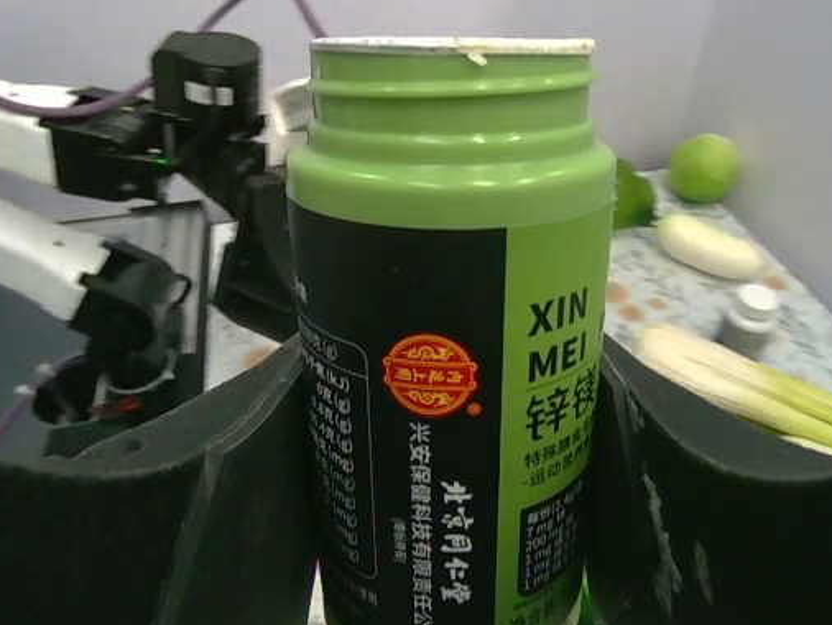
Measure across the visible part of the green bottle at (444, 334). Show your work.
Actual size ≈ 4.5 cm
Endpoints: (301, 334), (600, 334)
Size in pixels = 600 − 301 = 299 px
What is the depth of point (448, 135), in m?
0.077
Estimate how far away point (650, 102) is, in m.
0.985
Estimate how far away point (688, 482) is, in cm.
6.9
